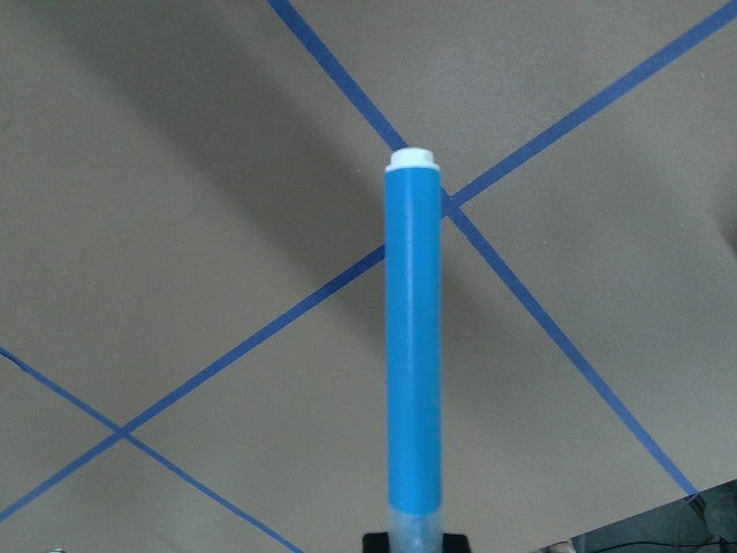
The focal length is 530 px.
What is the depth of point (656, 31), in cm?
30.2
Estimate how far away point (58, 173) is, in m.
0.38
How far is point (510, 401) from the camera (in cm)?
47.1
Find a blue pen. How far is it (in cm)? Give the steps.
Position in the image: (412, 173)
Endpoints: (386, 350), (439, 350)
Apparent size = 439 - 386 = 53 px
Real size ≈ 1.3 cm
Distance from the camera = focal length * real size / apparent size = 530 * 1.3 / 53 = 13.0 cm
